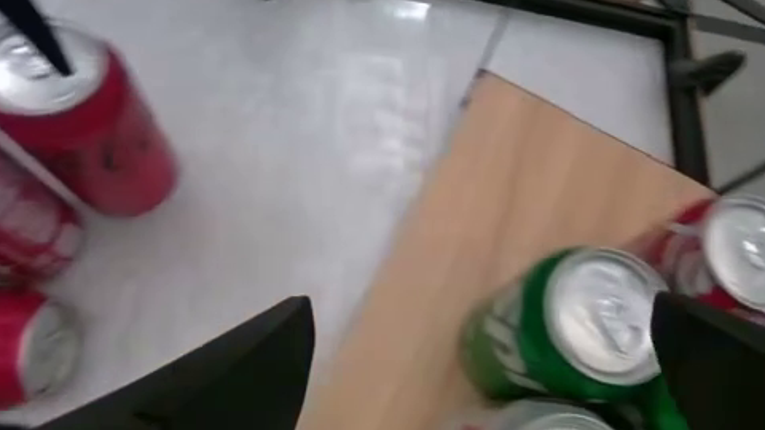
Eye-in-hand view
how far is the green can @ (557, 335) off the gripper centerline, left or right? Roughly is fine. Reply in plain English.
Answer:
Laterally, the green can @ (557, 335) lies away from the gripper tips by 4 cm right.
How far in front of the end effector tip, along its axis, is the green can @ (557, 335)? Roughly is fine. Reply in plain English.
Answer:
Counting only the direction the gripper points, the green can @ (557, 335) is ahead of the jaw tips by 8 cm.
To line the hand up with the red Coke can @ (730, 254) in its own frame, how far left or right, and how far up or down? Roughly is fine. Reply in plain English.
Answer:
The alignment correction needed for the red Coke can @ (730, 254) in the tool frame is 12 cm right and 3 cm down.
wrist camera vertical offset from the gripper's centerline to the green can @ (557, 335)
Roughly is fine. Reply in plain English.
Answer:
To bring the jaws onto the green can @ (557, 335) vertically in the wrist view, the gripper should travel 5 cm down.
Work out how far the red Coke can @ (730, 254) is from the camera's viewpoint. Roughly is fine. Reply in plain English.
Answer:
In camera coordinates, the red Coke can @ (730, 254) has a depth of 22 cm.
